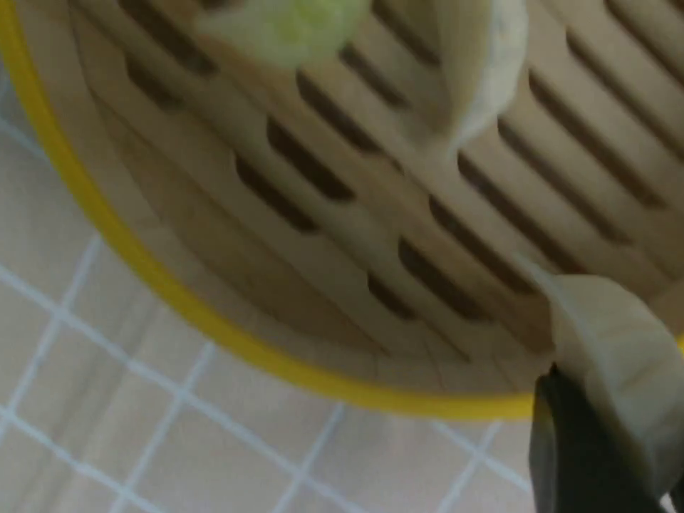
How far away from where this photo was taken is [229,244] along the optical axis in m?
0.20

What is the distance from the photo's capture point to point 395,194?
19.0 cm

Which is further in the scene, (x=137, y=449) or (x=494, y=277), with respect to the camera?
(x=137, y=449)

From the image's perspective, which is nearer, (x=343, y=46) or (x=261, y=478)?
(x=343, y=46)

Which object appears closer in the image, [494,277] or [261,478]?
[494,277]

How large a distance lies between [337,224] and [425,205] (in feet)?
0.09

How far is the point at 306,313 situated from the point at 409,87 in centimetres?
7.3

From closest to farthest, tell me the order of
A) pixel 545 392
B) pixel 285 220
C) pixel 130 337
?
pixel 545 392 < pixel 285 220 < pixel 130 337

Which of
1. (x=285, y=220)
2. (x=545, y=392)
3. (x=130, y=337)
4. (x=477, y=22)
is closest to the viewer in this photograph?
(x=545, y=392)

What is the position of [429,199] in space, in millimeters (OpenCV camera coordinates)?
(26, -17, 190)

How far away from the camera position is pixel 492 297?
192mm

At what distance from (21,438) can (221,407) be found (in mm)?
72

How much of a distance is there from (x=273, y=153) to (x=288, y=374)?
66 millimetres

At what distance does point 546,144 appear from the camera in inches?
7.28

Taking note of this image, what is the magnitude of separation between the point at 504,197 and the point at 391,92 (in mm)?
45

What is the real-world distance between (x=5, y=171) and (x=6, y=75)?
0.03 metres

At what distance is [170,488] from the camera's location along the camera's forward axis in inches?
9.26

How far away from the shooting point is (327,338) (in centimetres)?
19.5

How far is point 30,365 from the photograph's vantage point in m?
0.23

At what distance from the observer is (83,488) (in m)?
0.24

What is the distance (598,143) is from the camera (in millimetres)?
184

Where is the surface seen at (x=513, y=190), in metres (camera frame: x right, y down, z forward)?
(0.050, -0.019, 0.187)

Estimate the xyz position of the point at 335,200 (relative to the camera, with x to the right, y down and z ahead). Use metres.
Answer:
(-0.002, -0.017, 0.192)
